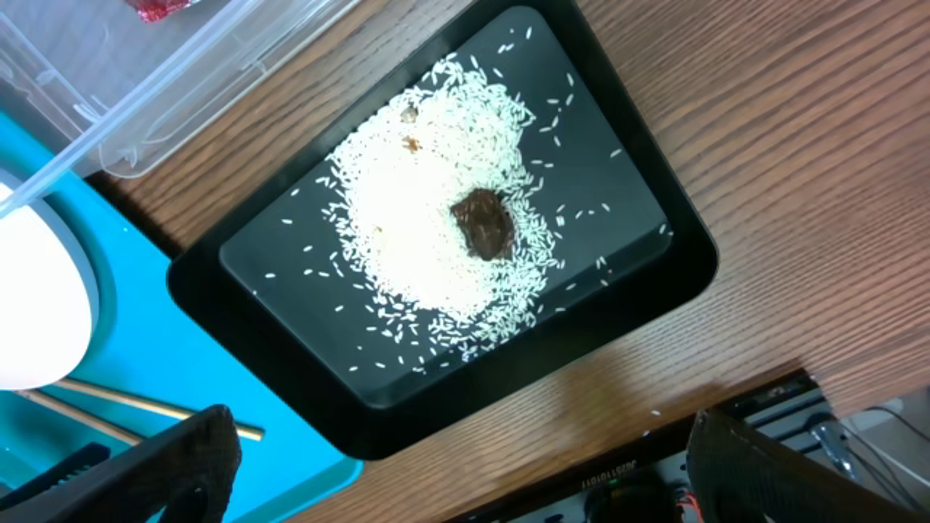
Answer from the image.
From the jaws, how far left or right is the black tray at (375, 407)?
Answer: About 6.6cm to the left, I think.
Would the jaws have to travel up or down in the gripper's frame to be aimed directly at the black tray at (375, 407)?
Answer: Shift down.
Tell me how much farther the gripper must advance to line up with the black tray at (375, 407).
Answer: 20.6cm forward.
